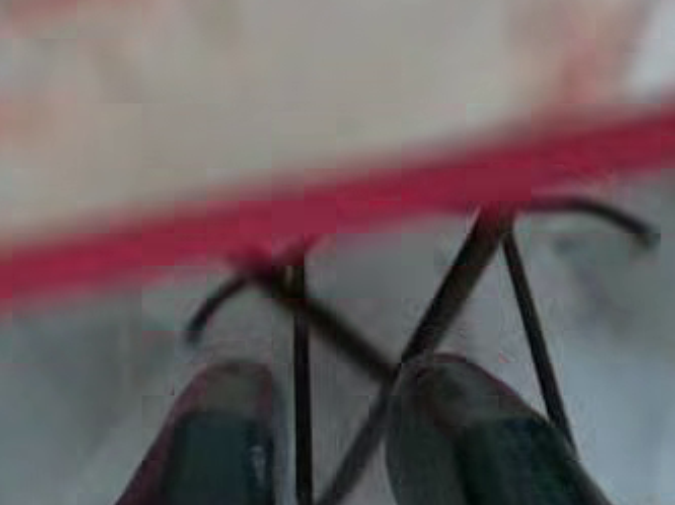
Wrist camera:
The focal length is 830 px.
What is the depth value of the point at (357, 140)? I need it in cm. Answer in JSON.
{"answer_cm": 17.2}

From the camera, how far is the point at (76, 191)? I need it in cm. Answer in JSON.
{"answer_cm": 18.1}

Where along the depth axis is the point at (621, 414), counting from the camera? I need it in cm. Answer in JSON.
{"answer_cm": 97.4}

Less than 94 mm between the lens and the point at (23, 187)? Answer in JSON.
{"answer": false}

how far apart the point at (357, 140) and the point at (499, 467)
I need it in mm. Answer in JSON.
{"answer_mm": 112}

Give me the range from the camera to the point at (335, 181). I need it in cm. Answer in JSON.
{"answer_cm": 16.5}

